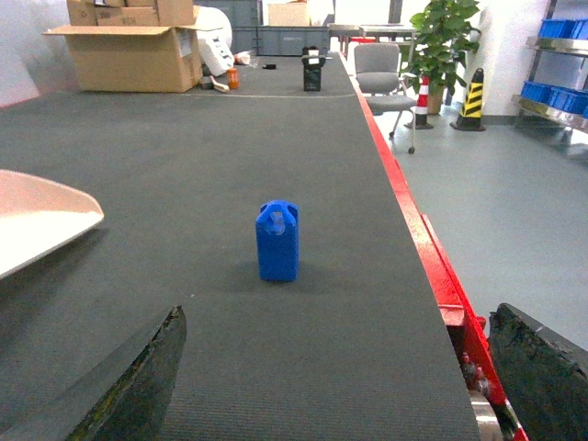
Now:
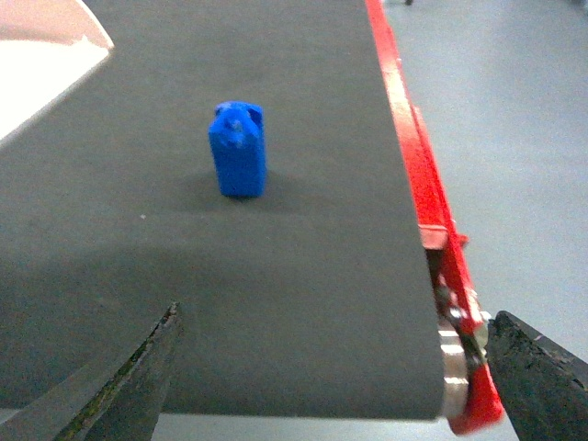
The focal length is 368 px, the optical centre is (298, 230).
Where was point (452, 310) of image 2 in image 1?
[480, 382]
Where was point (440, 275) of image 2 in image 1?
[464, 352]
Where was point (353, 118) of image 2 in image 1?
[371, 222]
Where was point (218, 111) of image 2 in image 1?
[263, 208]
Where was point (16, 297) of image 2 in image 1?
[78, 358]
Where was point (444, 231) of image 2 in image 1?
[462, 310]
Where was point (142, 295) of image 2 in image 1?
[189, 358]
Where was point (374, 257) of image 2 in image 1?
[399, 329]
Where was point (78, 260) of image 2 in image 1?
[134, 329]
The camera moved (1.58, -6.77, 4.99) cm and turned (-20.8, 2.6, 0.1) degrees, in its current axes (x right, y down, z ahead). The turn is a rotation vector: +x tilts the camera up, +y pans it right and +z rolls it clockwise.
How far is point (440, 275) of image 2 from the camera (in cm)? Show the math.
Match in image 1: (464, 352)
Lens distortion: small
With the camera's turn undone = (464, 352) rotated by (20.8, -2.6, -0.1) degrees = (437, 213)
Shift in y = 213 - 275 = -62 px
Pixels from centre = 213 - 230 = -17 px
Depth = (focal length * move down - pixels from centre * move ahead) / shift = (368 * (-6.77) - (-17) * 4.99) / (-62) = (-2491.36 - (-84.83)) / (-62) = -2406.53 / (-62) = 38.8 cm
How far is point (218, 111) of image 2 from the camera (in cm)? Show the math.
Match in image 1: (263, 208)
Lens distortion: small
With the camera's turn undone = (263, 208) rotated by (20.8, -2.6, -0.1) degrees = (242, 64)
Shift in y = 64 - 111 = -47 px
Pixels from centre = 64 - 230 = -166 px
Depth = (focal length * move down - pixels from centre * move ahead) / shift = (368 * (-6.77) - (-166) * 4.99) / (-47) = (-2491.36 - (-828.34)) / (-47) = -1663.02 / (-47) = 35.4 cm
